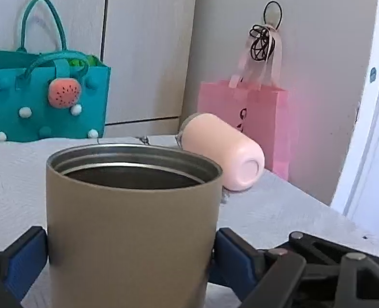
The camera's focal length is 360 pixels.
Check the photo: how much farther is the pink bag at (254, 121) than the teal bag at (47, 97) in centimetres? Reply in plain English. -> With the teal bag at (47, 97) set to zero depth, the pink bag at (254, 121) sits at 22.5 centimetres.
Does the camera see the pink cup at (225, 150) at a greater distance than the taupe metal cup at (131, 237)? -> yes
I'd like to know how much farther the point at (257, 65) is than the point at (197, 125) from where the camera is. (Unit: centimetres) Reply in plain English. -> Depth-wise, the point at (257, 65) exceeds the point at (197, 125) by 55.1 centimetres.
